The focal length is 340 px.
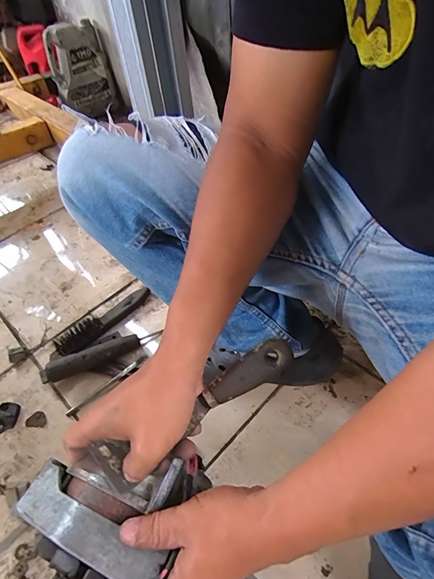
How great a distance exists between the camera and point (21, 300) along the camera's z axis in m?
0.778

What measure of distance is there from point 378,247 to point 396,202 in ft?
0.230

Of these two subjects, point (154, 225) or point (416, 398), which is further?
point (154, 225)

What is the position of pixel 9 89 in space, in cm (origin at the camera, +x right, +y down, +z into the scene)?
(-74.6, -71.9, 121.4)

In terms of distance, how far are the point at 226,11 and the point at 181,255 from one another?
962mm

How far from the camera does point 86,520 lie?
285 mm

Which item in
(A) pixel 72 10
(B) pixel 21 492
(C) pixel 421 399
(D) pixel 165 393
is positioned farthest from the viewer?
(A) pixel 72 10

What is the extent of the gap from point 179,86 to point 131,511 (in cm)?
78.7

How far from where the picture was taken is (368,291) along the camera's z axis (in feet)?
1.026

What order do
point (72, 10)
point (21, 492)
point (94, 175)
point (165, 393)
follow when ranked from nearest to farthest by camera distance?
point (165, 393) → point (94, 175) → point (21, 492) → point (72, 10)

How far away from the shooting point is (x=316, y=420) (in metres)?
0.551

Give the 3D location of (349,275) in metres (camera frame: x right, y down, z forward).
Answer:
(0.128, -0.013, 0.328)

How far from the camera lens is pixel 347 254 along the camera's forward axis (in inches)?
12.93

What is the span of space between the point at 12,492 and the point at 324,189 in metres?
0.587

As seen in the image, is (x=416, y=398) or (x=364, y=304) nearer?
(x=416, y=398)

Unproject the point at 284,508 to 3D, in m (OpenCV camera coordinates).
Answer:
(0.045, 0.146, 0.226)

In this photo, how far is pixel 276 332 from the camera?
1.550 feet

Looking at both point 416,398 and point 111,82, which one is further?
point 111,82

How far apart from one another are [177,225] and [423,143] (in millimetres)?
226

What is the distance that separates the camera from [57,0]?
130.3cm

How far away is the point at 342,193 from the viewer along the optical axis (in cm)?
34.2

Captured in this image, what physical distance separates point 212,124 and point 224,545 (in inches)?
41.28

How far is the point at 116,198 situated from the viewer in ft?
1.177
